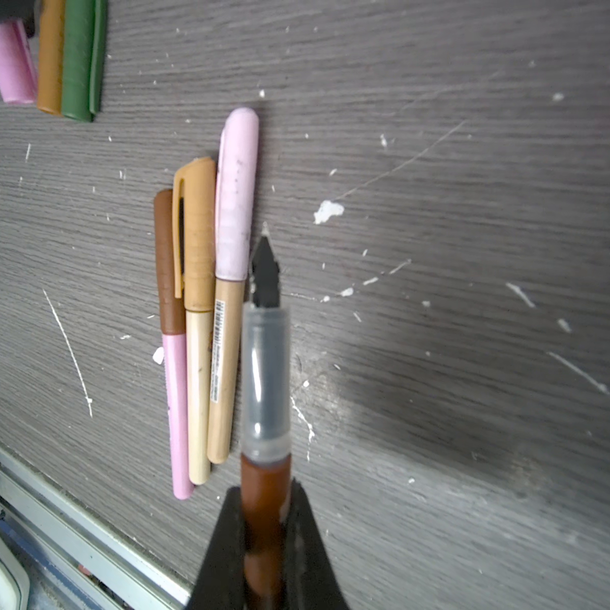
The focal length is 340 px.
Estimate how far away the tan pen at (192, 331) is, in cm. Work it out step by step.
Physical span ~ 13.4 cm
Edges: (191, 481), (194, 160)
Span in the image = sqrt((194 - 191)**2 + (481 - 160)**2) = 321 px
Depth = focal length * physical span / span in the image = 340 * 13.4 / 321 = 14.2 cm
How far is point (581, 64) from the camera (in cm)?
8.9
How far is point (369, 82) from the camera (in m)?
0.112
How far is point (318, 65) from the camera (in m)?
0.118
